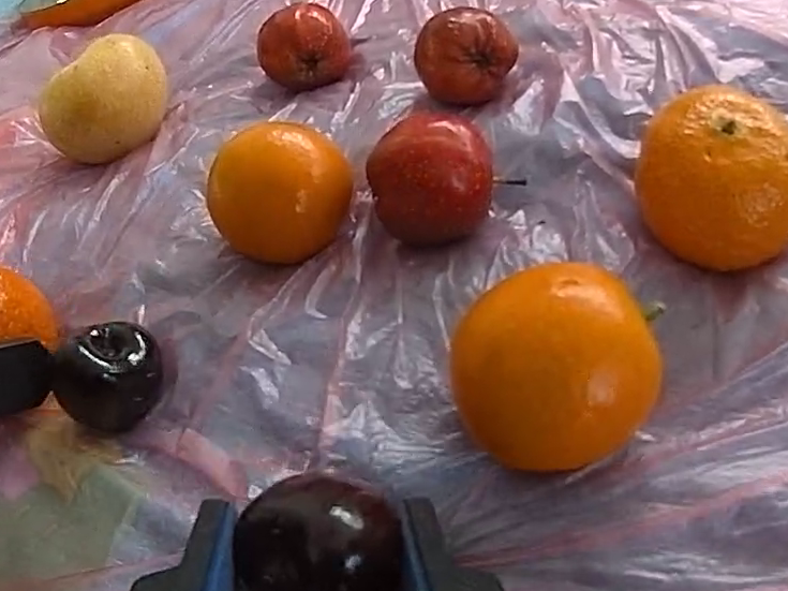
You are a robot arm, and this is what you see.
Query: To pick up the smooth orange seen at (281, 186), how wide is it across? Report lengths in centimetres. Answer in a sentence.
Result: In reality, the smooth orange seen at (281, 186) is 3.8 cm wide.
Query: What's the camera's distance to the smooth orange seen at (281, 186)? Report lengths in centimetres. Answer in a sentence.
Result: The picture puts the smooth orange seen at (281, 186) at a depth of 16.2 cm.
